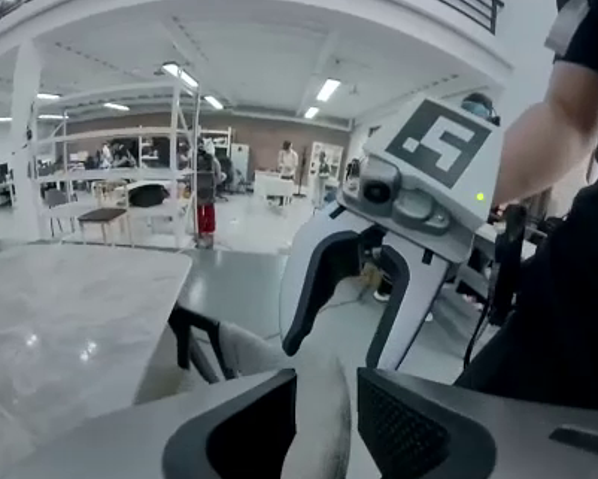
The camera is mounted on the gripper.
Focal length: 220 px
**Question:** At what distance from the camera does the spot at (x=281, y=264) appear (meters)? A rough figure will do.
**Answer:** 2.2 metres

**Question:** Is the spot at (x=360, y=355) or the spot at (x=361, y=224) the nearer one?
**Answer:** the spot at (x=361, y=224)

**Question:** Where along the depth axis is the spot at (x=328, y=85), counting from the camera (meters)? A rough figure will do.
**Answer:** 3.3 metres

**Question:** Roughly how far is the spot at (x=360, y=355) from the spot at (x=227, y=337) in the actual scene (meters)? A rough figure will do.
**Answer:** 1.0 metres

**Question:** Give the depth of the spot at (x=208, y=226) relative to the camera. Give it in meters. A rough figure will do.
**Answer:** 3.1 metres

